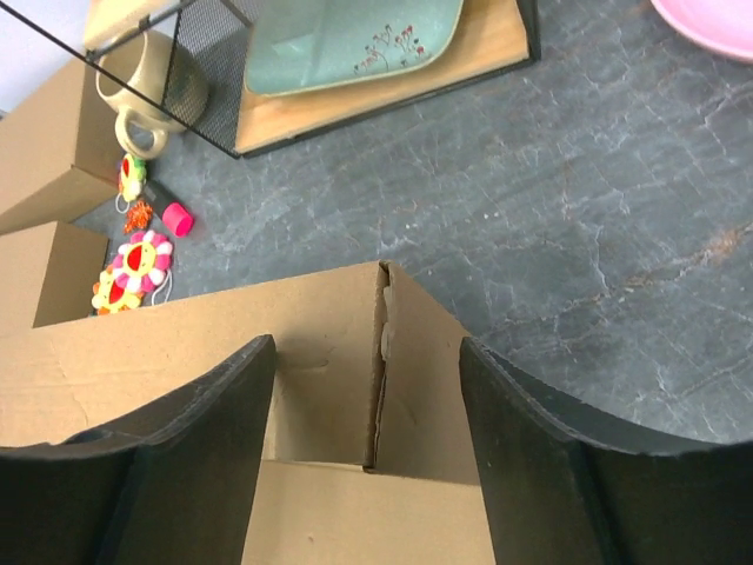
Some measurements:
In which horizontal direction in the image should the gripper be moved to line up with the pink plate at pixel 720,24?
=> Right
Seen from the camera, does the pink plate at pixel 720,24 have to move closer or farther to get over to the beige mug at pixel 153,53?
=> Farther
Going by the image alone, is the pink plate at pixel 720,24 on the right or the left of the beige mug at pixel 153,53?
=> Right
